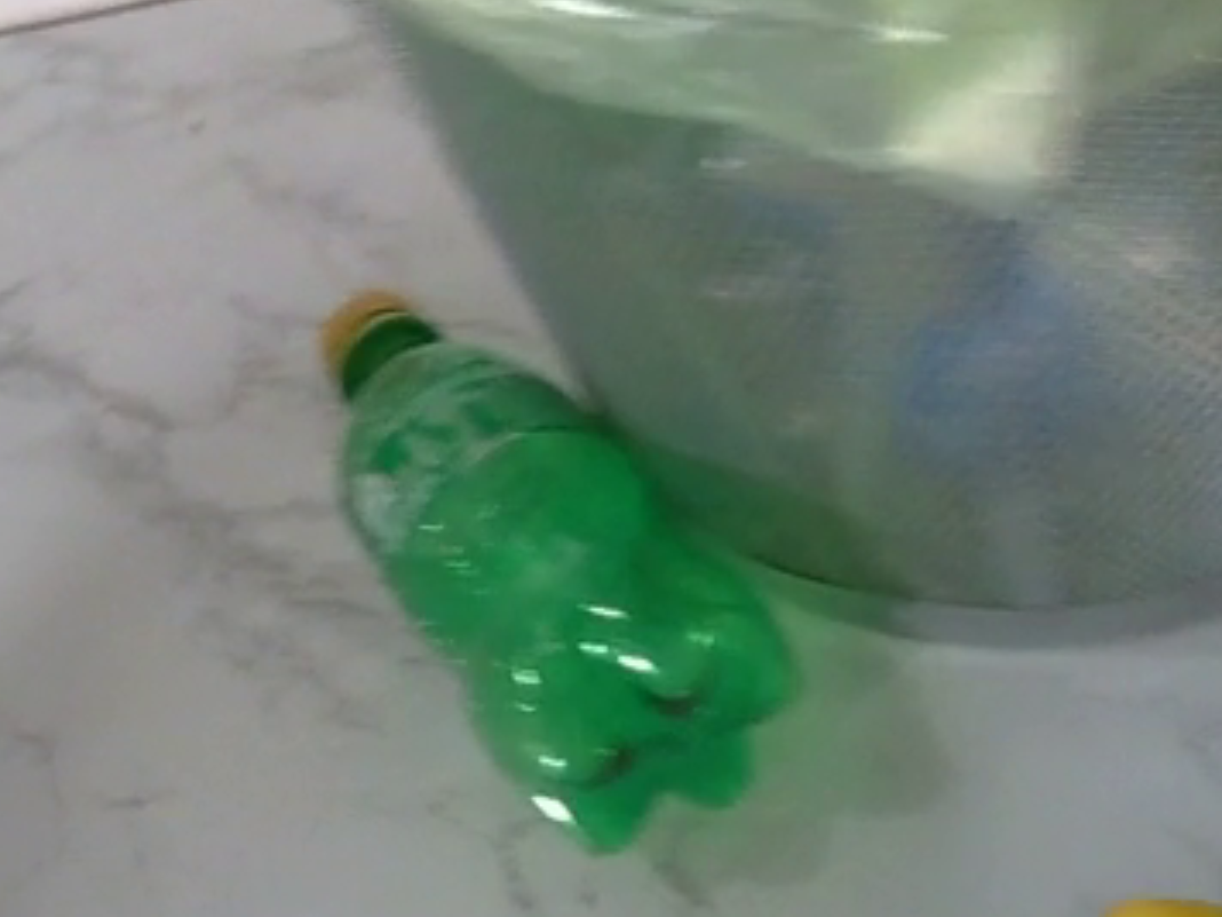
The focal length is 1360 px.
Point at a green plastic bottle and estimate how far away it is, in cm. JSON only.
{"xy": [623, 657], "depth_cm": 24.8}
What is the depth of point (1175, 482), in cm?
22.2
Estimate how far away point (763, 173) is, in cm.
17.9
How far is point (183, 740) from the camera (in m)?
0.351
